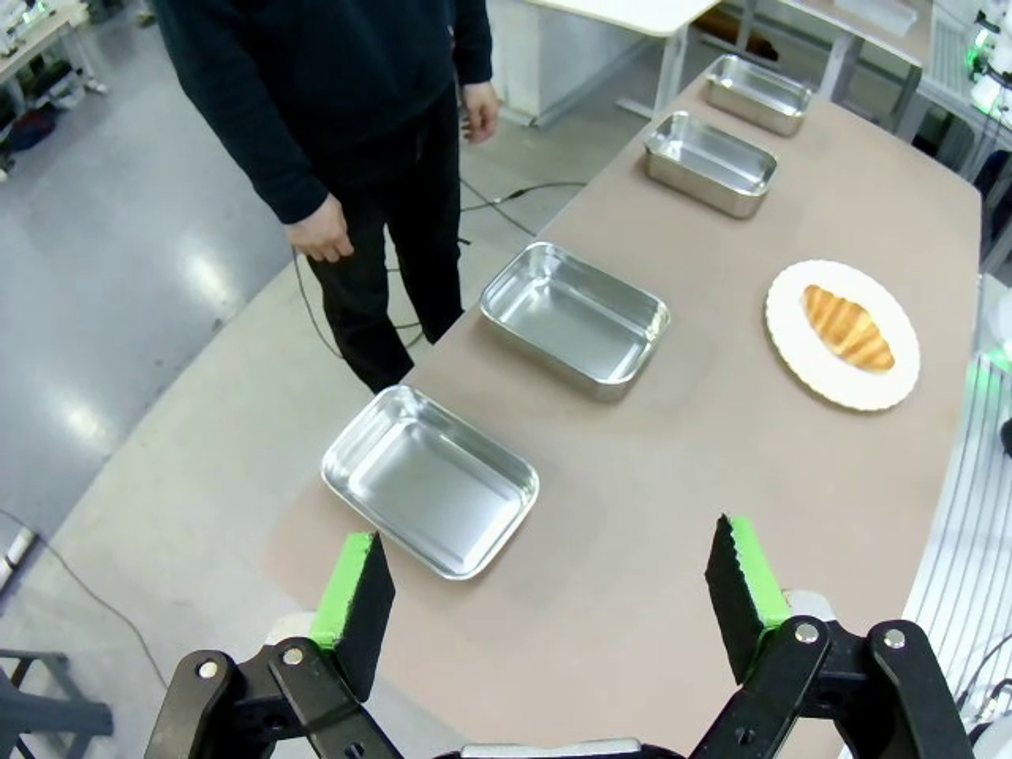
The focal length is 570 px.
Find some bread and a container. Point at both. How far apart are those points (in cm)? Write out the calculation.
Bread: at (848, 324), depth: about 60.1 cm
Container: at (430, 479), depth: about 56.3 cm
Gap across the image: about 51.2 cm
Depth gap = 60.1 - 56.3 = 3.8 cm
Straight-line distance = sqrt(gap across the image^2 + depth gap^2) = sqrt(51.2^2 + 3.8^2) = 51.3 cm
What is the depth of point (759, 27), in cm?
265.0
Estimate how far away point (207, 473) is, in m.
1.551
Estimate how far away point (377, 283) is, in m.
1.126
